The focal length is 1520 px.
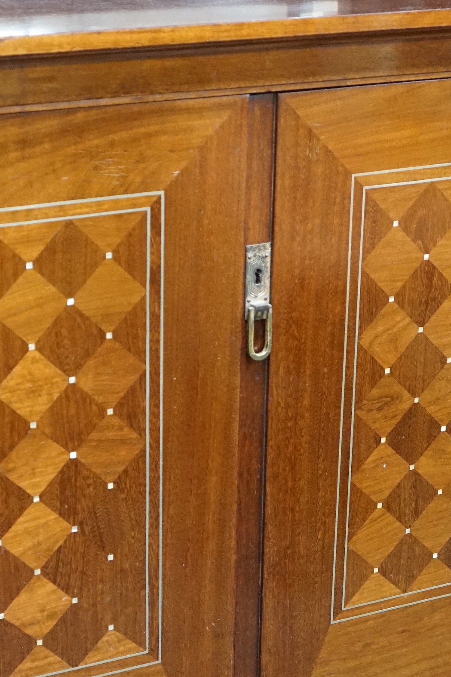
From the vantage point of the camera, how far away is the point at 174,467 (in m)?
1.91

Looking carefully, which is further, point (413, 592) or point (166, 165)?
point (413, 592)

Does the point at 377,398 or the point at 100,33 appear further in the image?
the point at 377,398

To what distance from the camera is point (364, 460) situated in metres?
2.03

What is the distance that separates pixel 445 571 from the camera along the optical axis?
84.2 inches

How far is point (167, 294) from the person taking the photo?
72.2 inches

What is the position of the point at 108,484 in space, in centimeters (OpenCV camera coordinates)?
(-14, 18, 186)

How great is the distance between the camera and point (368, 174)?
1.92 m

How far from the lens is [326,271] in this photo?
6.32ft

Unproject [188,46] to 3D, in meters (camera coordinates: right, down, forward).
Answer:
(-0.04, -0.33, 1.74)

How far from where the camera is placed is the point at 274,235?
74.0 inches

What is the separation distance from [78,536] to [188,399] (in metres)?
0.22

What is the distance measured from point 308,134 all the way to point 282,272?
0.17 metres

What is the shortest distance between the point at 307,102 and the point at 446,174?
0.76 ft

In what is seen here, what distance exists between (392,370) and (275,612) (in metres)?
0.36

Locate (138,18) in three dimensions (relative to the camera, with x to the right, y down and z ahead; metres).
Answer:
(-0.10, -0.36, 1.76)

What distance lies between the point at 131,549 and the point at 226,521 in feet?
0.45

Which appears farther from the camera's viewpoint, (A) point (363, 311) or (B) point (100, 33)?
(A) point (363, 311)

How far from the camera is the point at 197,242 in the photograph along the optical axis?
1.84m

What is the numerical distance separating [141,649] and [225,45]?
2.50ft

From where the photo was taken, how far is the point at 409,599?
212cm
